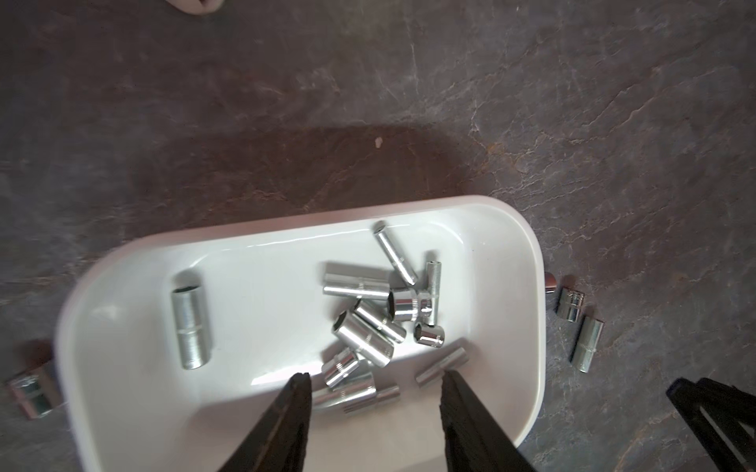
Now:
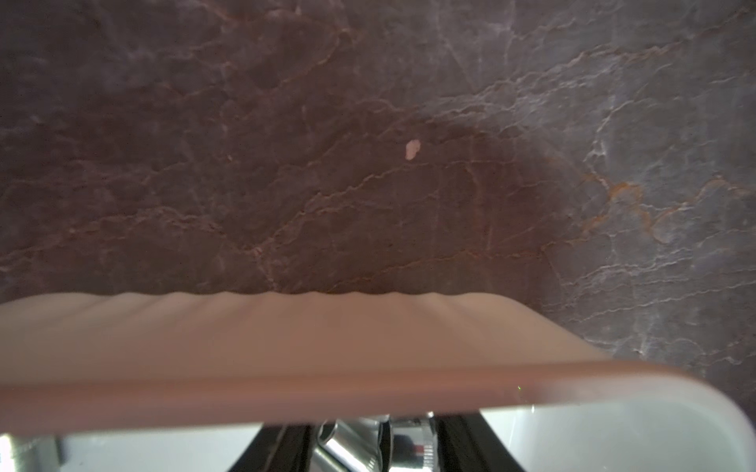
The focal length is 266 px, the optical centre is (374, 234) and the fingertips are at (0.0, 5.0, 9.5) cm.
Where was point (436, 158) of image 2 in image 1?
[392, 145]
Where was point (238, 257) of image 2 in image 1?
[296, 212]
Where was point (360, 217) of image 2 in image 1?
[357, 181]
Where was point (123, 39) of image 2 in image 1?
[232, 110]
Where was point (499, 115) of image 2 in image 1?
[419, 118]
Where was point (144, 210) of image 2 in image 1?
[246, 193]
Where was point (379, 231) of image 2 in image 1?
[368, 187]
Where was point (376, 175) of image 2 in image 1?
[362, 158]
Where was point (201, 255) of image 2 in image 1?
[277, 214]
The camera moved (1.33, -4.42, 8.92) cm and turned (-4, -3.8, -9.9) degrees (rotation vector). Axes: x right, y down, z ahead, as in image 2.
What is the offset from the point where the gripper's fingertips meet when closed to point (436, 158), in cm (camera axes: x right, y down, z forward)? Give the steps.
In image 1: (392, 145)
Lens distortion: small, but non-square pixels can throw off triangulation
Estimated depth ≈ 10.3 cm
Right of the camera = (x - centre x) × depth / focal length = (436 - 374) × 10.3 / 266 = 2.4 cm
Down from the camera = (y - centre y) × depth / focal length = (158 - 234) × 10.3 / 266 = -2.9 cm
From the fingertips = (right, down, depth) - fingertips = (2.4, -2.9, 10.3) - (0.0, 5.0, 9.5) = (2.4, -7.9, 0.8) cm
Would the fingertips close on that exact spot? no
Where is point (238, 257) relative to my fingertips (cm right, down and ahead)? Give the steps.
In image 1: (296, 212)
Lens distortion: small
Without the rotation = (296, 212) rotated by (4, 3.8, 9.9) degrees = (321, 182)
Shift in x = 321 - 238 = 83 px
Pixels from centre = 321 - 374 = -53 px
Depth = (focal length × move right - pixels from centre × move ahead) / shift = (266 × 1.33 - (-53) × 8.92) / 83 = (353.78 - (-472.76)) / 83 = 826.54 / 83 = 10.0 cm
Right of the camera = (x - centre x) × depth / focal length = (238 - 374) × 10.0 / 266 = -5.1 cm
Down from the camera = (y - centre y) × depth / focal length = (257 - 234) × 10.0 / 266 = 0.9 cm
From the fingertips = (right, down, depth) - fingertips = (-5.1, 0.9, 10.0) - (0.0, 5.0, 9.5) = (-5.1, -4.1, 0.5) cm
Would the fingertips close on that exact spot? no
